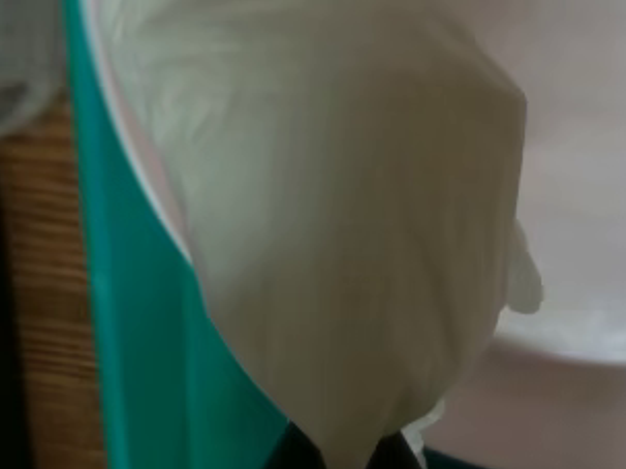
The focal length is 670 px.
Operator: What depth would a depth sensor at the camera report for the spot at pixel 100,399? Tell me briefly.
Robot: Approximately 18.5 cm.
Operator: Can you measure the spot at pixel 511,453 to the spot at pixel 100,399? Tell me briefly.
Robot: About 10.8 cm apart.
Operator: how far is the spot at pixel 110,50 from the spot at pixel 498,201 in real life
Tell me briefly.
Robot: Somewhere around 8.6 cm.
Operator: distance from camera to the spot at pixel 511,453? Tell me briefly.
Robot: 13.7 cm from the camera.
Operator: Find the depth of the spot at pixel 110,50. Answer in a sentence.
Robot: The camera is 14.1 cm from the spot at pixel 110,50.
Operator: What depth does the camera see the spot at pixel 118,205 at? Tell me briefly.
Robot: About 15.2 cm.
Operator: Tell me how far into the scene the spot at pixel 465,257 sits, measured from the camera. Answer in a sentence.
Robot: Its depth is about 13.4 cm.
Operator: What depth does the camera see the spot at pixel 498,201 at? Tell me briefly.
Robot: Close to 12.7 cm.
